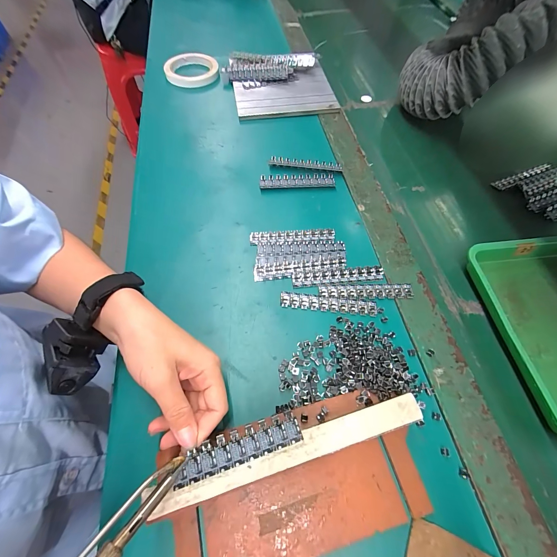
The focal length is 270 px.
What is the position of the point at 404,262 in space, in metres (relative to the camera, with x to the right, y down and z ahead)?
(0.157, -0.020, 0.336)

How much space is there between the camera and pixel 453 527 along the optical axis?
214 millimetres

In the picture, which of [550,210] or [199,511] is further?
[550,210]

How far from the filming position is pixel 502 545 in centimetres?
21.1

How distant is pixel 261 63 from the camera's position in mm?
500

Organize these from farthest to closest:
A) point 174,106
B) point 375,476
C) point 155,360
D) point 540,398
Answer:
1. point 174,106
2. point 540,398
3. point 375,476
4. point 155,360

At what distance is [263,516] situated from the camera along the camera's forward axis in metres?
0.210

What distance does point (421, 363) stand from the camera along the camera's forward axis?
275 mm

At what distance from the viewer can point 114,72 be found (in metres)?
1.161

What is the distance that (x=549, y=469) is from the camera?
0.243m

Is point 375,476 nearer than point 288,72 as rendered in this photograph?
Yes

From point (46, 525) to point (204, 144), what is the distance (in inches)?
18.33

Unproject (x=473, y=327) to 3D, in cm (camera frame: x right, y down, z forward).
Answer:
(22.1, 5.6, 30.5)

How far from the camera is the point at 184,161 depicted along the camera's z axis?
41.2 centimetres

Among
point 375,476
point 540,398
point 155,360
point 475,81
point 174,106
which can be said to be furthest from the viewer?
point 174,106

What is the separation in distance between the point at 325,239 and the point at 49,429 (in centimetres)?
32.1

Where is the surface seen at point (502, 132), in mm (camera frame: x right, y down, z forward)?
(443, -289, 532)

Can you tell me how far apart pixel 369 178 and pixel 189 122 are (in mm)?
311

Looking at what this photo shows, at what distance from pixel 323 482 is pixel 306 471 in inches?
0.62

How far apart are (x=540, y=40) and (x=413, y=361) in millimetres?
443

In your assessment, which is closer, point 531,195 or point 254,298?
point 254,298

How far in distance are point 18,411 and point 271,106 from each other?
1.706 feet

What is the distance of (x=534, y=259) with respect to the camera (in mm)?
343
